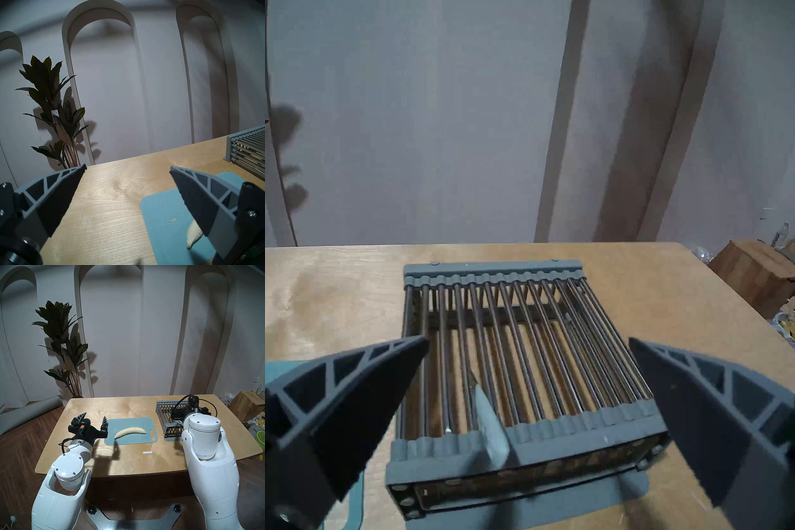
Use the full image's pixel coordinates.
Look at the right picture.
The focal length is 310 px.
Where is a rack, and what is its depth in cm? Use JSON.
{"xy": [523, 359], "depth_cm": 26.3}
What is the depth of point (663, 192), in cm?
183.8
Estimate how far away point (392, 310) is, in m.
0.400
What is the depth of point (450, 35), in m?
1.121
